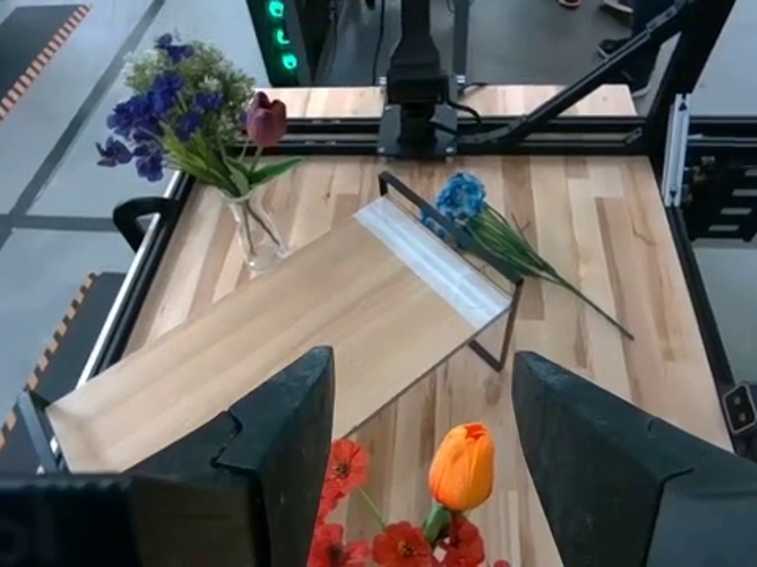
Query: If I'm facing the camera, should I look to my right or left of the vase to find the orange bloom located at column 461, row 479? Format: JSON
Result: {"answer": "left"}
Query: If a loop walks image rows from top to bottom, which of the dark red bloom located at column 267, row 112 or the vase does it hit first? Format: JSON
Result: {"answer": "the dark red bloom"}
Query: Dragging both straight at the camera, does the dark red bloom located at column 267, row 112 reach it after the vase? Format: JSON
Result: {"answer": "no"}
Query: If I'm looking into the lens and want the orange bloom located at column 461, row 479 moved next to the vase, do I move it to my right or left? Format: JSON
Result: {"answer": "right"}
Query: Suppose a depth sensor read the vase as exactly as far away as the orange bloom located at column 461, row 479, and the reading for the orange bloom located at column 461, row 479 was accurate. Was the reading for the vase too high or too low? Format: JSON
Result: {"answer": "too low"}
